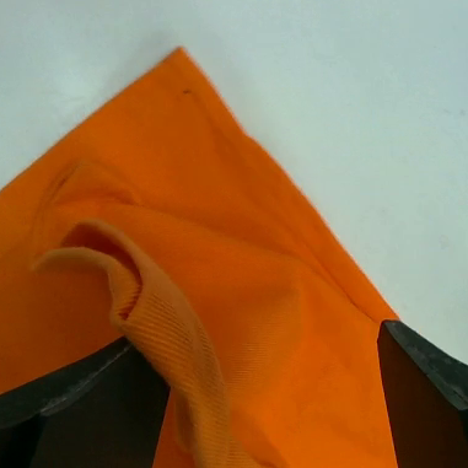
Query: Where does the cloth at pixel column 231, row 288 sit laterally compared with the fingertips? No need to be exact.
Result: Left by 3 cm.
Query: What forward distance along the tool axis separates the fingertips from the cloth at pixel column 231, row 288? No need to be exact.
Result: 8 cm.
